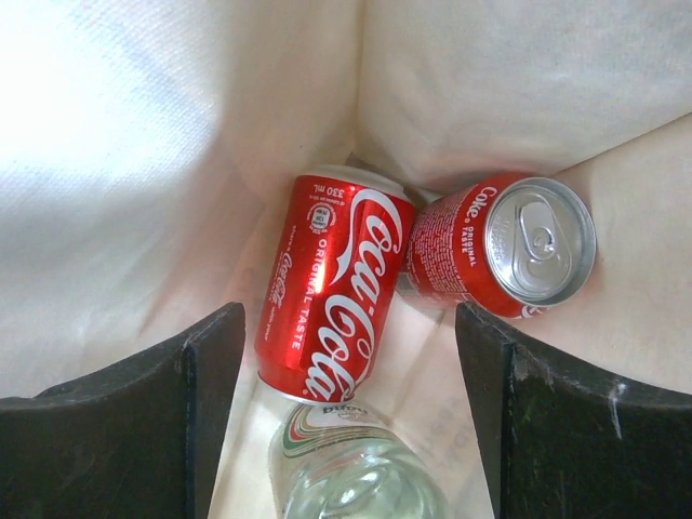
Prompt: How far across, left or right, is the red cola can at 335,287 from the jaws in m?
Response: Approximately 0.007 m left.

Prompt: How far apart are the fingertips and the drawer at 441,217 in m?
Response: I can't tell, because I don't see any drawer.

